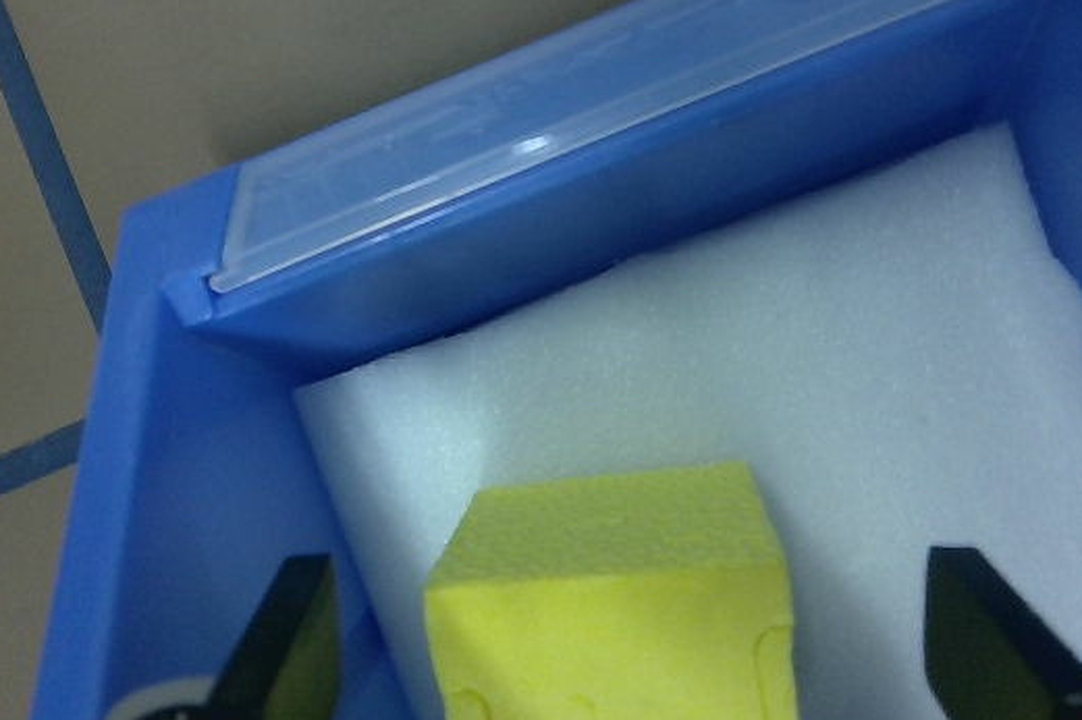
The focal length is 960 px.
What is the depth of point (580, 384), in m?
0.220
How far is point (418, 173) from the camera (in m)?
0.194
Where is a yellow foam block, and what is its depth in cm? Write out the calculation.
Location: (619, 600)
Opposite edges: (426, 608), (789, 593)
Apparent size = √((789 − 426)² + (608 − 593)²) = 363 px
Real size ≈ 6.0 cm
Distance = focal length × real size / apparent size = 960 × 6.0 / 363 = 15.9 cm
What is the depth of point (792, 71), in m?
0.181
